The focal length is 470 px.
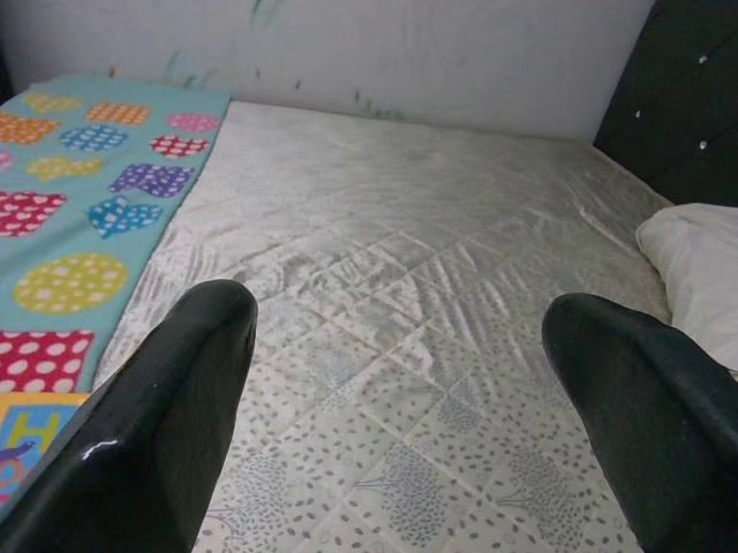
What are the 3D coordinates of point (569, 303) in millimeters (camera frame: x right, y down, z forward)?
(40, 6, 96)

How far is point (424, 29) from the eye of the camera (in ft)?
4.59

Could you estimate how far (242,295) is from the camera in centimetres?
9.5

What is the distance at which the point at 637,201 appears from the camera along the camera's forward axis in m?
1.30

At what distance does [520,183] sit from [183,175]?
0.83 metres

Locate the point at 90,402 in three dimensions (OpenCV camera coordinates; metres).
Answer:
(-0.038, 0.017, 0.064)

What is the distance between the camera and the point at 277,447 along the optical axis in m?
0.50

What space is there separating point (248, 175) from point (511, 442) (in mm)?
759

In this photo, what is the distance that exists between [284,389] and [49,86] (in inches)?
44.62

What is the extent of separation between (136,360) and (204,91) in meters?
1.50

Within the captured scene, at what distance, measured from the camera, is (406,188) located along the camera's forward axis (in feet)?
3.62

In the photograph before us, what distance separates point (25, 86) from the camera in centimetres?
133.8

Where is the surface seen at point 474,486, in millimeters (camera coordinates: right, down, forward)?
(106, 222, 498)

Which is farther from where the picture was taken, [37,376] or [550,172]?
[550,172]

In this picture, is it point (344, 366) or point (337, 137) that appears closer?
point (344, 366)

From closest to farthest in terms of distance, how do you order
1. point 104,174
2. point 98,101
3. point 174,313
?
point 174,313
point 104,174
point 98,101

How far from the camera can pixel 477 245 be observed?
93.0 cm

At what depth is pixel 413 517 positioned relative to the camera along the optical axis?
46.0 cm

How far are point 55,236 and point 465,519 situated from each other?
2.302 ft

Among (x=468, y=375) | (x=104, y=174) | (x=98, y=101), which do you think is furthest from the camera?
(x=98, y=101)

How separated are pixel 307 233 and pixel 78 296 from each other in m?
0.38

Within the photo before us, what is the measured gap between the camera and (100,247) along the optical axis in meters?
0.72

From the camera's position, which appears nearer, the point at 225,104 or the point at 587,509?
the point at 587,509
